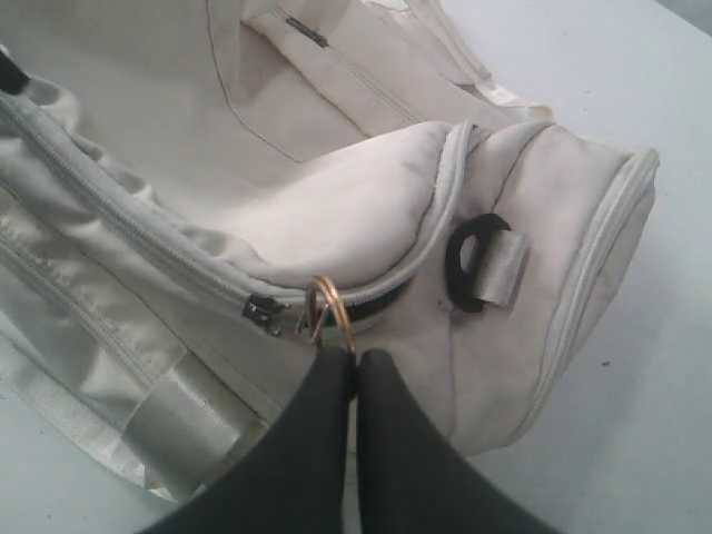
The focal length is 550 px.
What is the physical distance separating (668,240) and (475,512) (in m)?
0.502

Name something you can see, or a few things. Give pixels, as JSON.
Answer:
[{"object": "brass ring", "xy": [329, 308]}, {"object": "slider", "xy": [265, 313]}]

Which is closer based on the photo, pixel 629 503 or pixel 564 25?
pixel 629 503

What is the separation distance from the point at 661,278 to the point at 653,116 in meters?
0.183

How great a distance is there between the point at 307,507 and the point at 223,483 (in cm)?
1.2

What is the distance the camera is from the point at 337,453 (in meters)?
0.080

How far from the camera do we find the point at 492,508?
65 mm

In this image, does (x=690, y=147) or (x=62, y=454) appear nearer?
(x=62, y=454)

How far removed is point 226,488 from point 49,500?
31.7 cm

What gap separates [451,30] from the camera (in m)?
0.538

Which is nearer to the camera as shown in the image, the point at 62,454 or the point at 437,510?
the point at 437,510

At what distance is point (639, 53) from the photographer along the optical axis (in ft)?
1.946

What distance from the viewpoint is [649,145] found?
1.763 ft

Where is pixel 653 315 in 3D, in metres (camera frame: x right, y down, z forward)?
(0.246, 0.058, 0.454)

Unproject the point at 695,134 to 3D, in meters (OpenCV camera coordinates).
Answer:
(0.342, -0.111, 0.554)

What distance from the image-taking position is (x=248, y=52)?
1.428 feet

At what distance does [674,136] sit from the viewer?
54.8 centimetres

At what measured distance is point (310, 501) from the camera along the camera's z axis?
6.5cm
